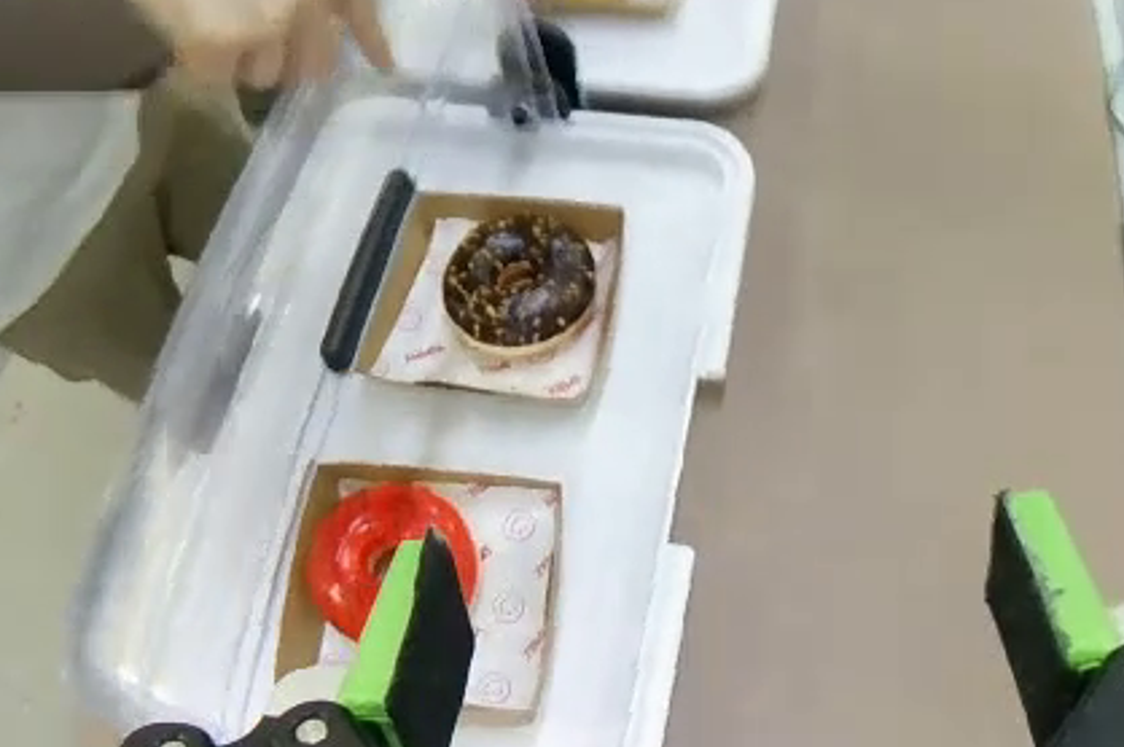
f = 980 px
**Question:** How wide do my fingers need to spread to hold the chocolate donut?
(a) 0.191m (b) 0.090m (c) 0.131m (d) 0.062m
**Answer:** b

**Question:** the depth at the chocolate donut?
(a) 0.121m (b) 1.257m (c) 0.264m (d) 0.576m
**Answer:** d

